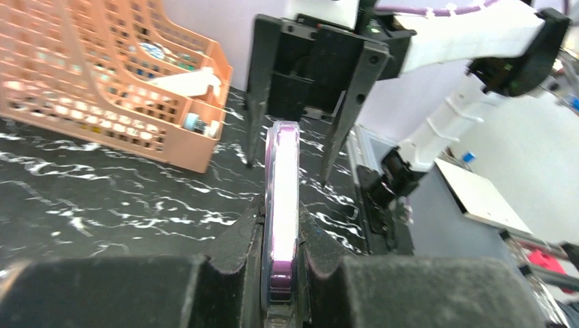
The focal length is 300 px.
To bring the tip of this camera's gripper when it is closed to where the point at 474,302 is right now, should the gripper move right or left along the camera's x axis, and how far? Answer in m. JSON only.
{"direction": "right", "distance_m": 0.022}

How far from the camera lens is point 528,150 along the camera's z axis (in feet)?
7.316

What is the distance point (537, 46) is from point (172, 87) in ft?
1.823

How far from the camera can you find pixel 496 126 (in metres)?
2.552

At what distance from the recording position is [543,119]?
7.295ft

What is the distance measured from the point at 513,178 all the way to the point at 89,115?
2.747m

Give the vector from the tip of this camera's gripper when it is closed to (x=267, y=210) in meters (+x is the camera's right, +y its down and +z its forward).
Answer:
(-0.003, -0.003, -0.050)

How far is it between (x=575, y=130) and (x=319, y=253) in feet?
9.164

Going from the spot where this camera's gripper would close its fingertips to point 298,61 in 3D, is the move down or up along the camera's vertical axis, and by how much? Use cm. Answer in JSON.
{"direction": "up", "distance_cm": 11.5}

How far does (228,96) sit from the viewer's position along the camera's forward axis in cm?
72.9

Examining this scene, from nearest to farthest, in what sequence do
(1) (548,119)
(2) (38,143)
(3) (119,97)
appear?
(2) (38,143)
(3) (119,97)
(1) (548,119)

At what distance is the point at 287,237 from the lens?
0.304 ft

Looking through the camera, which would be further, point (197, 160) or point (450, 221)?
point (450, 221)

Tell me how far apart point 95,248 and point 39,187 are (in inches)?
4.78

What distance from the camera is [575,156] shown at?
1.955 m

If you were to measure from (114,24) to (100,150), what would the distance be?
0.225m

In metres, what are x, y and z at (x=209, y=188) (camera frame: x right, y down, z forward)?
(-0.133, 0.038, 0.526)

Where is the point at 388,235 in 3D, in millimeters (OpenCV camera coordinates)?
(226, 148, 636)

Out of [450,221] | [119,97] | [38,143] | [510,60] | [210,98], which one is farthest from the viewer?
[450,221]

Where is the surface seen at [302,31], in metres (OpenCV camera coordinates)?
(0.015, -0.114, 0.248)

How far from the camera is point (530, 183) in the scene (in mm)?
2128

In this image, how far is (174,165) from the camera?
524 mm

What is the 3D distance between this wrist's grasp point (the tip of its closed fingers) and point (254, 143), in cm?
10.9

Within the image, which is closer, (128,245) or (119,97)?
(128,245)

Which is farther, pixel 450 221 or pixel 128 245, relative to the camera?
pixel 450 221

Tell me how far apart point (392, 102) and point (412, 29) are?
54.4cm

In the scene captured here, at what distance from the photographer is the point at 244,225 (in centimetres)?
10.2
